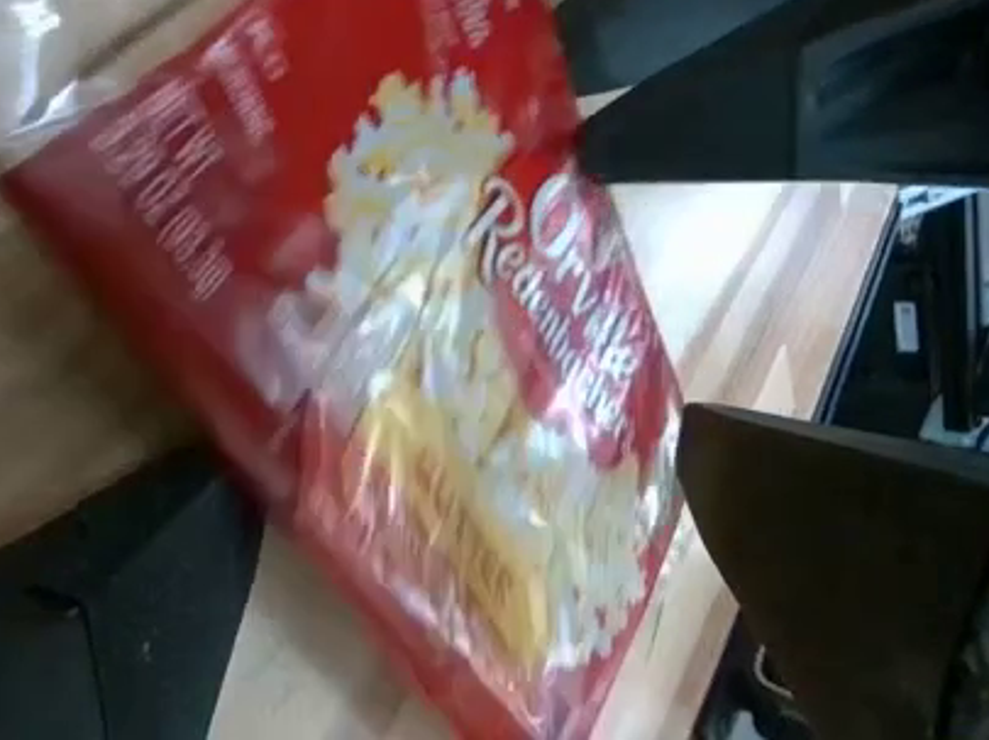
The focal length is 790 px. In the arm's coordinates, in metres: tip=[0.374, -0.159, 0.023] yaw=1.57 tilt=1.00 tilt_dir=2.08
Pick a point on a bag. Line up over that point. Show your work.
Bag: pixel (438, 350)
Where the gripper would land: (420, 443)
Error right in the image ≈ 0.003 m
Error up in the image ≈ 0.014 m
Image right, in the arm's axes = (cos(yaw), sin(yaw)) = (cos(1.57), sin(1.57)) = (0.001, 1.000)
Image up, in the arm's axes = (-sin(yaw), cos(yaw)) = (-1.000, 0.001)
Move = error right · image right + error up · image up = 0.003 · (0.001, 1.000) + 0.014 · (-1.000, 0.001) = (-0.014, 0.003) m
New position = tip + move = (0.374, -0.159) + (-0.014, 0.003) = (0.360, -0.156) m
Length of the move = √((-0.014)² + 0.003²) = 0.014 m
Lined up before the move (within 0.02 m)? 0.014 < 0.02, so yes
